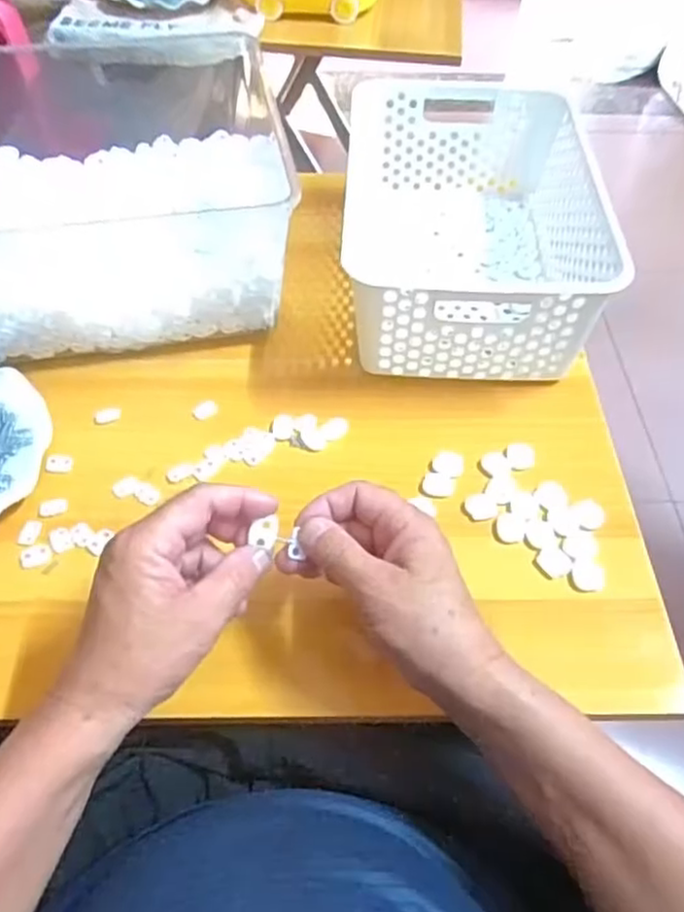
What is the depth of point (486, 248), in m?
0.554
